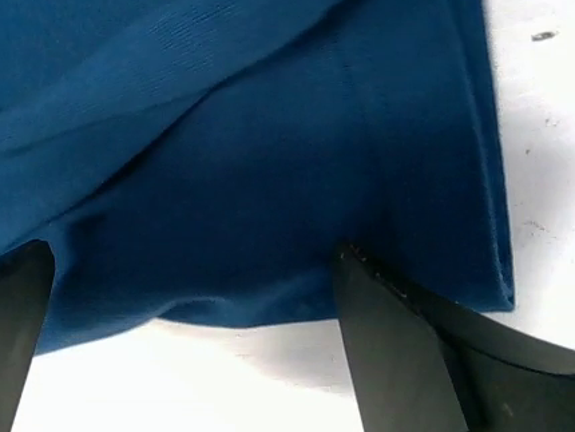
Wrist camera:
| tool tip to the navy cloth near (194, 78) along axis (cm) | 2.2 |
